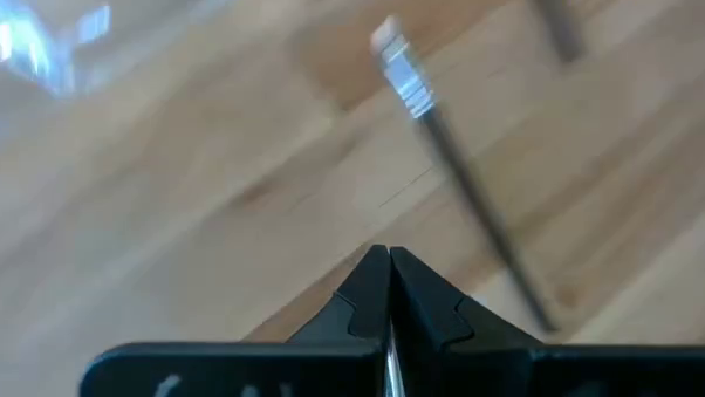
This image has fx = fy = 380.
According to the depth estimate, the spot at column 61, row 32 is 5.1 inches from the camera.
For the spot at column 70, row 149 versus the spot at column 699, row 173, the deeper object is the spot at column 699, row 173.
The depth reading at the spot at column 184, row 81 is 5.3 inches.
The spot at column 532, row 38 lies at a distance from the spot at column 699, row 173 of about 4.0 inches.
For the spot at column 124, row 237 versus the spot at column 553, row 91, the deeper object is the spot at column 553, row 91.
